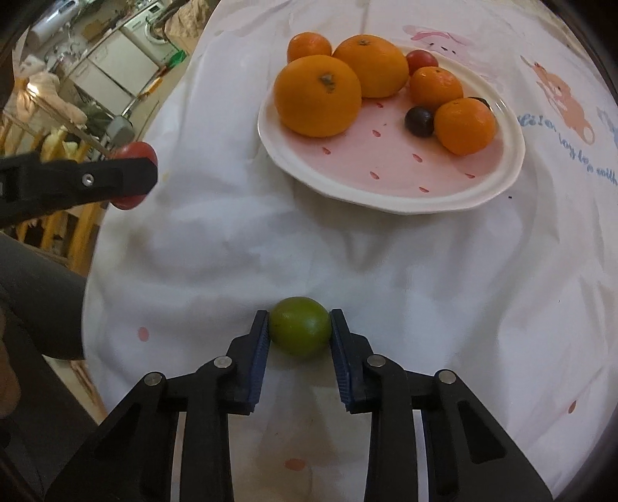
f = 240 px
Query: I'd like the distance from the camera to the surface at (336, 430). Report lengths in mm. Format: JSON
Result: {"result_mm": 99}
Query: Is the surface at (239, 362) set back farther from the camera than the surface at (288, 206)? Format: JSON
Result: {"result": false}
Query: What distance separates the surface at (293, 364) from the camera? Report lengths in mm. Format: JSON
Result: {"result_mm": 118}
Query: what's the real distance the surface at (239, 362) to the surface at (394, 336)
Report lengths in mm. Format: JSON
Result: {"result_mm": 78}
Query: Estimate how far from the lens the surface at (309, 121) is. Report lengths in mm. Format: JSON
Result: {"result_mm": 133}
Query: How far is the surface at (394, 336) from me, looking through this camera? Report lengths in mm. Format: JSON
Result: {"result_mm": 112}
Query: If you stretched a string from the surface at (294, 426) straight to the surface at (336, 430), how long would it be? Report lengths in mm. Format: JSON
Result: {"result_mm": 22}
